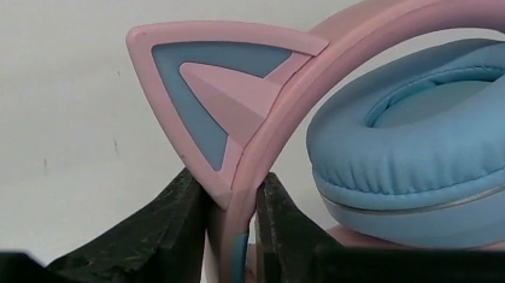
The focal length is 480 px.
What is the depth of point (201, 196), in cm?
11.6
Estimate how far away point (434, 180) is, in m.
0.125
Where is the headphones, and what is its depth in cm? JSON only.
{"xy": [473, 143], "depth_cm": 12.3}
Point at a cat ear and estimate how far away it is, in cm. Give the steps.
Location: (213, 77)
Opposite edges: (129, 33), (264, 117)
Apparent span = √((264 - 129)² + (117 - 33)²) = 159 px
Actual span ≈ 4.1 cm
Depth = focal length · actual span / apparent span = 480 · 4.1 / 159 = 12.4 cm
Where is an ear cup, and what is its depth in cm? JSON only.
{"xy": [462, 119], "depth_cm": 12.8}
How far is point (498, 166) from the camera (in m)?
0.123
